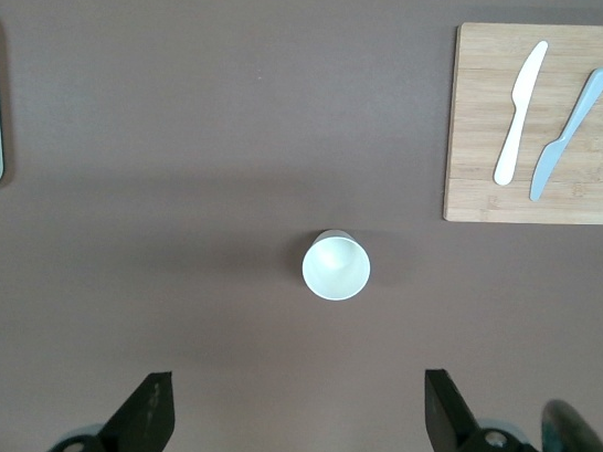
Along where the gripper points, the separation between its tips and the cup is 39 cm.
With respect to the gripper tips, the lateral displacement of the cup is 3 cm to the right.
